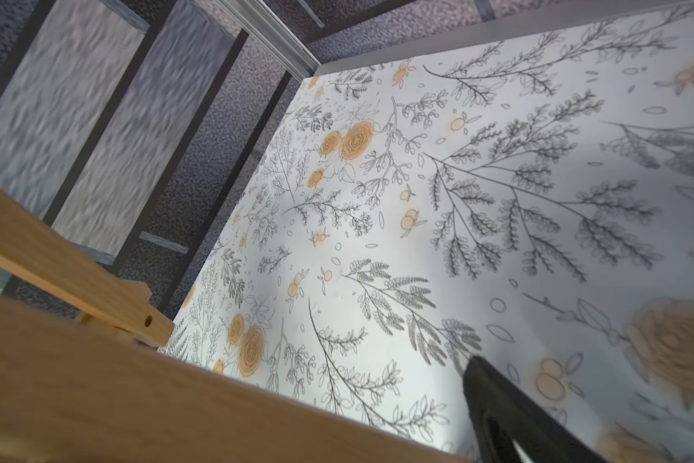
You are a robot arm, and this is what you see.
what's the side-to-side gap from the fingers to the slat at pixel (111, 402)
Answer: It's 2.8cm left.
